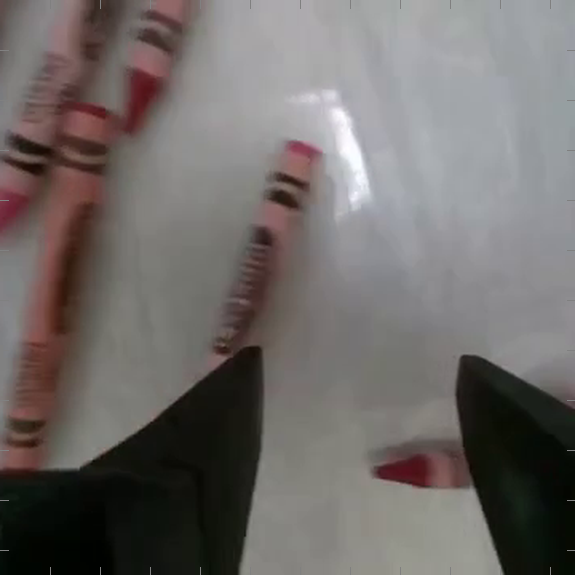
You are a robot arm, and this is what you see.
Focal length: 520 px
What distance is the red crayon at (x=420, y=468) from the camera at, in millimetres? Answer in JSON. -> {"estimate_mm": 120}
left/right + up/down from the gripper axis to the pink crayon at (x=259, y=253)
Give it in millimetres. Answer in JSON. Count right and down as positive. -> {"right_mm": -23, "down_mm": -23}
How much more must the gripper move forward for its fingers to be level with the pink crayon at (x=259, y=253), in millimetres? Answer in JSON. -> {"estimate_mm": 15}
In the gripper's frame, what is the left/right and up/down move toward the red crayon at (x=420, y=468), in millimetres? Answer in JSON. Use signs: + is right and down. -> {"right_mm": 14, "down_mm": 26}
